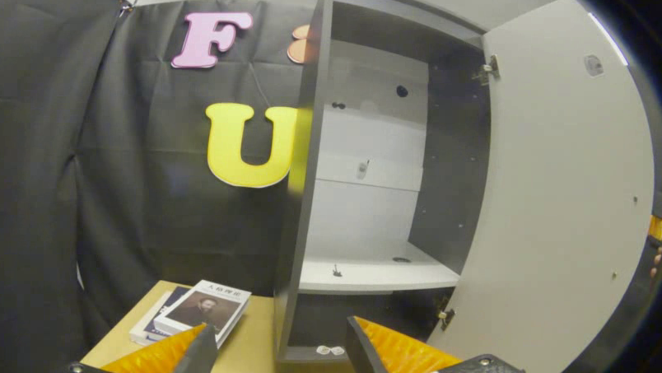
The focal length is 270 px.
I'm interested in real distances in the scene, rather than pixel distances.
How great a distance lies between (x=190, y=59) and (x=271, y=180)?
0.294 metres

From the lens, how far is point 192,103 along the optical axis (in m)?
0.374

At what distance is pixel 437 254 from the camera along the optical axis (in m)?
0.276

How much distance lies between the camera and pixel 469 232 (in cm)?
23.1

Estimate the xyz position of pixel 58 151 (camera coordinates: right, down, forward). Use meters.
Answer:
(-0.479, -0.085, 0.277)

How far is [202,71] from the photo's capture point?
0.380 metres

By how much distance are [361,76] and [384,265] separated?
0.260m

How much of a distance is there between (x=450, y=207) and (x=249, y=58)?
414mm

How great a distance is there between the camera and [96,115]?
12.41 inches

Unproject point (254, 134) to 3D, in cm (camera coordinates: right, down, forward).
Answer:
(-12.0, -9.6, 40.1)

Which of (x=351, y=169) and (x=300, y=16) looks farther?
(x=300, y=16)

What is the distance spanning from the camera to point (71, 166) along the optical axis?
0.975ft

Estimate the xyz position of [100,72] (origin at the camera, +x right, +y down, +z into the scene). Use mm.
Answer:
(-423, -268, 312)

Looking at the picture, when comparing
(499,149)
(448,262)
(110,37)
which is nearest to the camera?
(499,149)

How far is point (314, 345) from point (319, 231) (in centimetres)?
15.4

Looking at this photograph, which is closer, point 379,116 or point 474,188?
point 474,188

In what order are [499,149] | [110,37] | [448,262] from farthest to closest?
[110,37] > [448,262] > [499,149]

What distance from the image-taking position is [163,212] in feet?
1.189

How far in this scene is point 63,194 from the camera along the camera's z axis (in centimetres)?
28.9

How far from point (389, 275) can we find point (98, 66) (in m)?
0.628

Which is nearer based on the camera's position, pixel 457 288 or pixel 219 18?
pixel 457 288

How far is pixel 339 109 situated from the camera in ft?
1.038

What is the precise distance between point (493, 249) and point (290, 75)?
42.1 cm
